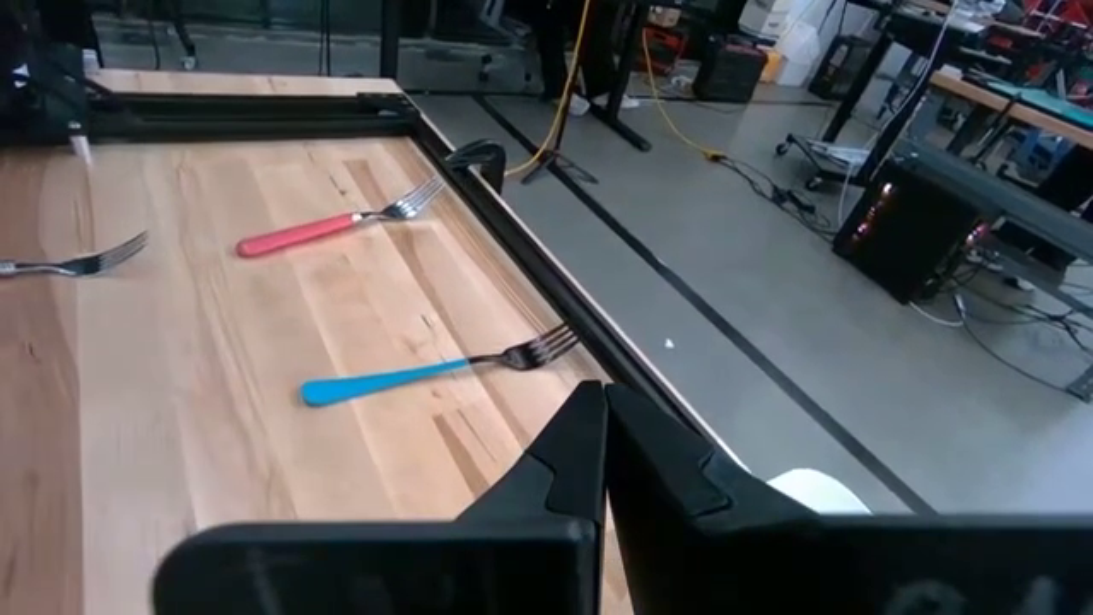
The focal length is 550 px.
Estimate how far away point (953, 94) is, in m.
2.51
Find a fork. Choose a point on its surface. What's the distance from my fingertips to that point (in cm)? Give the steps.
Where the fingertips would meet: pixel (609, 403), depth ≈ 10.9 cm
Fork: pixel (530, 356), depth ≈ 42.0 cm
Ahead = object depth - fingertip depth = 42.0 - 10.9 = 31.1 cm
Right of the fingertips ≈ -3.0 cm
Down from the fingertips ≈ 1.7 cm
Total distance = √(ahead² + right² + down²) = √(31.1² + (-3.0)² + 1.7²) = 31.3 cm
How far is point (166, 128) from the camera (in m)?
0.53
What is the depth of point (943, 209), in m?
2.39
